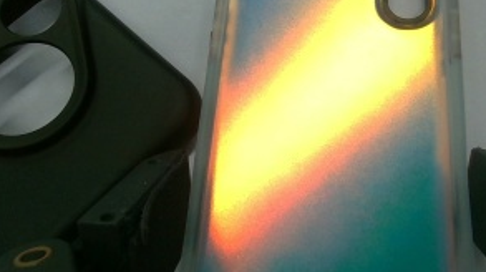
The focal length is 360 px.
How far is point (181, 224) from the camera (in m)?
0.085
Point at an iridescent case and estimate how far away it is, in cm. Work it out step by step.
Pixel: (327, 249)
Endpoints: (196, 165), (463, 165)
Apparent span = 463 - 196 = 267 px
Real span ≈ 6.8 cm
Depth = focal length × real span / apparent span = 360 × 6.8 / 267 = 9.2 cm
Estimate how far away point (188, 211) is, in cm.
8.9
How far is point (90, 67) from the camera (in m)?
0.100
